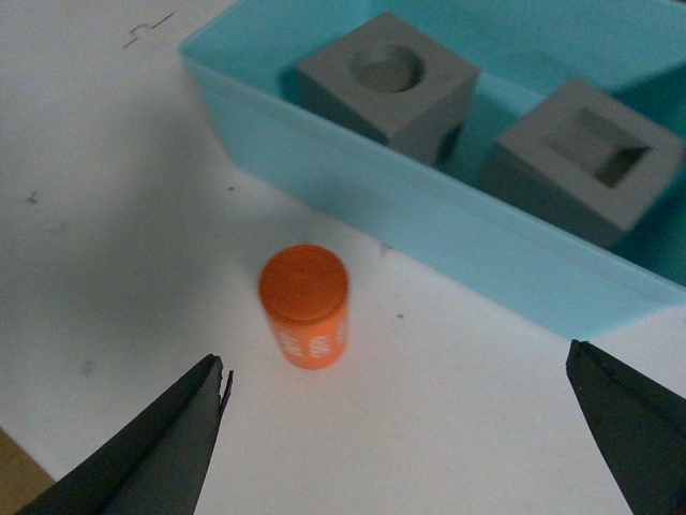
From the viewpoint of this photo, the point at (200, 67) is 25.1 centimeters away.
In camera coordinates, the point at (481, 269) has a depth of 26.5 centimeters.
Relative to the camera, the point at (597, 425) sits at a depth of 9.1 centimeters.
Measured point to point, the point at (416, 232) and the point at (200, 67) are 16.4 centimeters apart.
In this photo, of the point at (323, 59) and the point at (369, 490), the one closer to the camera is the point at (369, 490).
